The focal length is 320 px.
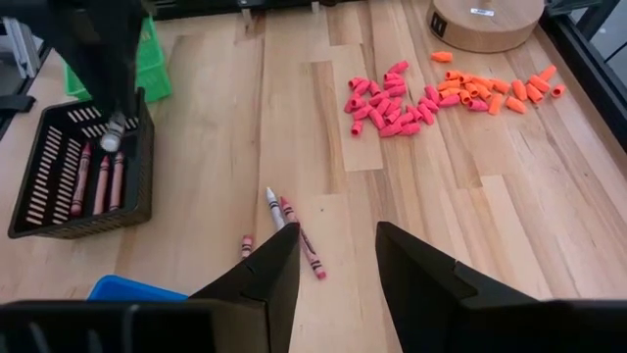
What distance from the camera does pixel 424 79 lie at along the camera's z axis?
402mm

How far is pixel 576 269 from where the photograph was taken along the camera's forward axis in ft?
0.909

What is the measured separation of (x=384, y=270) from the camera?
0.096m

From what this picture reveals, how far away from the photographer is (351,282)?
28.4 cm

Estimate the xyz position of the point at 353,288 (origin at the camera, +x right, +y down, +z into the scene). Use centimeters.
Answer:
(3.8, 9.7, 28.2)

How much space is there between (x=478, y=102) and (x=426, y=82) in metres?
0.067

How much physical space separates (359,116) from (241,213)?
17.3cm

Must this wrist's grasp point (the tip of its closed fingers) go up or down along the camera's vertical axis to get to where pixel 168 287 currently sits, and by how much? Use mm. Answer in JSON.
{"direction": "down", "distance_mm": 82}

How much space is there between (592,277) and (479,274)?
11.73 inches

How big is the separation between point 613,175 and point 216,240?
0.406 metres

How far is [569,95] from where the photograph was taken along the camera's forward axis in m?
0.376

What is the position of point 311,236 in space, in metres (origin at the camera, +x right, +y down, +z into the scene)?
(0.001, 0.056, 0.309)

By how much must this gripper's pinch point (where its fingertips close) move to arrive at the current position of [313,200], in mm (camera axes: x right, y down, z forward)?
(-7, 4, 219)

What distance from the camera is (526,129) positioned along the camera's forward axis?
1.164 feet

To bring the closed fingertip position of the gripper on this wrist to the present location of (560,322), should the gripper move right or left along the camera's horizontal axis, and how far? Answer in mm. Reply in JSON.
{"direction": "right", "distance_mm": 20}

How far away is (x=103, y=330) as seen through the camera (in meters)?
0.035

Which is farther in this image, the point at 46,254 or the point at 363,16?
the point at 363,16

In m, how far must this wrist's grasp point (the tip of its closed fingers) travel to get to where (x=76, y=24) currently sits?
0.201

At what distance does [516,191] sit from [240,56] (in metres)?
0.383

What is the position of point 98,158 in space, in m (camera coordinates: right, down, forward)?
(-0.248, -0.024, 0.369)

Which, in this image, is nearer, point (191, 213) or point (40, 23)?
point (40, 23)

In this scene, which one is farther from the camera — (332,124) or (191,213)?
(332,124)

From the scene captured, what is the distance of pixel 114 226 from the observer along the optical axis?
31.6cm

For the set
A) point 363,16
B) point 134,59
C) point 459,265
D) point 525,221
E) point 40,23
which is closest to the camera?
point 459,265

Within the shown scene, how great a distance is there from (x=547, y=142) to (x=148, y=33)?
1.759 ft

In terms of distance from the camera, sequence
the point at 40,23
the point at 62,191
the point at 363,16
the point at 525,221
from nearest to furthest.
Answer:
the point at 40,23 < the point at 525,221 < the point at 62,191 < the point at 363,16

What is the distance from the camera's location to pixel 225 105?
40.4 cm
